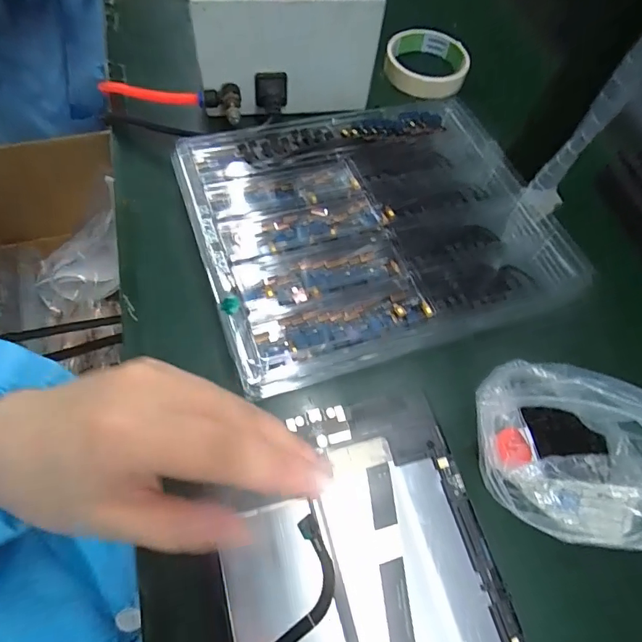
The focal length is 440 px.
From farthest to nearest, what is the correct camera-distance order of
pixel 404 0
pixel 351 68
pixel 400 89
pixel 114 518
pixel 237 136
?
pixel 404 0 > pixel 400 89 > pixel 351 68 > pixel 237 136 > pixel 114 518

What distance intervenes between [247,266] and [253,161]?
10.5 cm

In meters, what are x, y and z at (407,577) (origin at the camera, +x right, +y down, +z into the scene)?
(0.047, 0.140, 0.241)

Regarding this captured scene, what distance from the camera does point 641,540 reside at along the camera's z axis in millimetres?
234

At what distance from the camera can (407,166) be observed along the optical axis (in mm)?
373

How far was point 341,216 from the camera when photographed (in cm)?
34.9

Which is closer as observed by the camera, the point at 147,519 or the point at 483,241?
the point at 147,519

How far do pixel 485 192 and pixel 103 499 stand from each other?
361 mm

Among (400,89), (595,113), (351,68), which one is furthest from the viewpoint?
(400,89)

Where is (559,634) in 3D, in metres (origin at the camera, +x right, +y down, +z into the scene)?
(0.233, 0.306, 0.431)

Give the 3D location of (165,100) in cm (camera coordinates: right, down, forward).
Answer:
(-14.5, -20.5, 41.0)

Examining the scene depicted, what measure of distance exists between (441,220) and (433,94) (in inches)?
7.81

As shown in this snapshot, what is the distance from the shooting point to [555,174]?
1.185ft

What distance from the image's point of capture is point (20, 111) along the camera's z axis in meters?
0.750

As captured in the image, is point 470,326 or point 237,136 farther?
point 237,136

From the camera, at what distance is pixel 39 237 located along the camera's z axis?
75.3 cm

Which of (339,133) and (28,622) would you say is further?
(339,133)

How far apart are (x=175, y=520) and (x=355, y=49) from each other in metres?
0.404

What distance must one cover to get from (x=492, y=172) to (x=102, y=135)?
549mm

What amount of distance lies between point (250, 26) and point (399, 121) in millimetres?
149

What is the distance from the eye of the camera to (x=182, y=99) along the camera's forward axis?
15.91 inches

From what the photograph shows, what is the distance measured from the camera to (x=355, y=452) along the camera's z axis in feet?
0.875

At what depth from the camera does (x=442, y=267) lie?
329 millimetres
